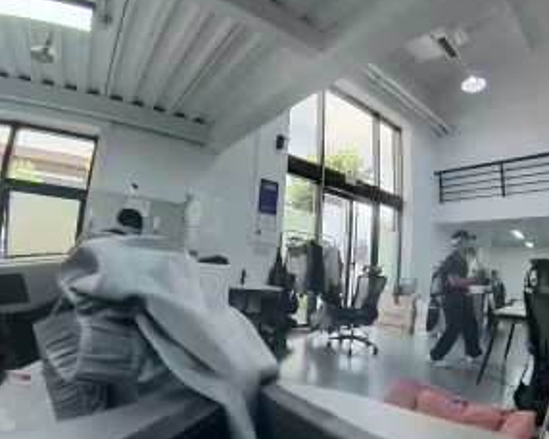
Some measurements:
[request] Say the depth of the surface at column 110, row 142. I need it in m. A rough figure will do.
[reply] I'd estimate 2.74 meters.
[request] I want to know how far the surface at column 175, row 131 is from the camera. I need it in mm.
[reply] Looks like 3072 millimeters.
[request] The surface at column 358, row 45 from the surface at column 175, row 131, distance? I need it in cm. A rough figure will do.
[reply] It's about 220 centimeters.
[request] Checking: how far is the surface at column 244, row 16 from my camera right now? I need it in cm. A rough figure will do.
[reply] It's roughly 147 centimeters from the lens.
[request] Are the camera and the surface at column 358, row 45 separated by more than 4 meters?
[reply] No.
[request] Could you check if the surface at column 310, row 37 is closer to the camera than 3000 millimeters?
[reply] Yes.
